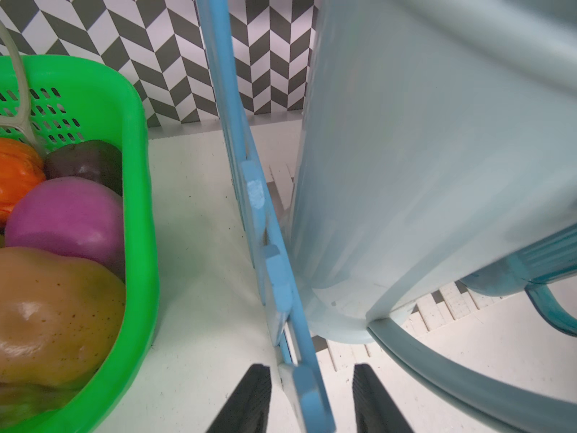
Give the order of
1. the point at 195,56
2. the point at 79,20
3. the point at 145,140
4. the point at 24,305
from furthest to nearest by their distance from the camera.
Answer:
1. the point at 195,56
2. the point at 79,20
3. the point at 145,140
4. the point at 24,305

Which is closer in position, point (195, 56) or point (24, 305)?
point (24, 305)

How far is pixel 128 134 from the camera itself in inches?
6.92

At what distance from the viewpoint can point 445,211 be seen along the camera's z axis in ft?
0.205

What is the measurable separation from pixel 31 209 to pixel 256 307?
185 millimetres

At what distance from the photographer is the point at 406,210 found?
0.221 feet

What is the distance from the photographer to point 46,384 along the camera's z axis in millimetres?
134

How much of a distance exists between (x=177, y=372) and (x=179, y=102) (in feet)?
0.938

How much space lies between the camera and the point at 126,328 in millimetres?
130

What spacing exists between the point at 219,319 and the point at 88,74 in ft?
0.744

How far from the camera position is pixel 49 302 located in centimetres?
12.9

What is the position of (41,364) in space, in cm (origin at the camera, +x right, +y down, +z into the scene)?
(-13.2, 7.4, 12.7)

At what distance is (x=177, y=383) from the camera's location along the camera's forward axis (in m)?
0.197

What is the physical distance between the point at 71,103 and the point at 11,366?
0.197m

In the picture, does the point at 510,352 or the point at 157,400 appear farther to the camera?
the point at 510,352

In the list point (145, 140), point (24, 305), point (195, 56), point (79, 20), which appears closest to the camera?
point (24, 305)

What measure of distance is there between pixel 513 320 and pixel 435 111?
12.54 inches

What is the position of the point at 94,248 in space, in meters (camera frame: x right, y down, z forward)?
(-0.140, 0.022, 0.174)

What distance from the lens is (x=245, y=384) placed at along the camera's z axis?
7.8 centimetres

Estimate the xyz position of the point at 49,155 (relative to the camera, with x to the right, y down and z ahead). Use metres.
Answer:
(-0.222, -0.053, 0.227)

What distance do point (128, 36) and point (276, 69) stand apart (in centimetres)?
16.2

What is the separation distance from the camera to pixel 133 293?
13.6 centimetres

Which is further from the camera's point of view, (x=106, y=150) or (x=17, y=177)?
(x=106, y=150)
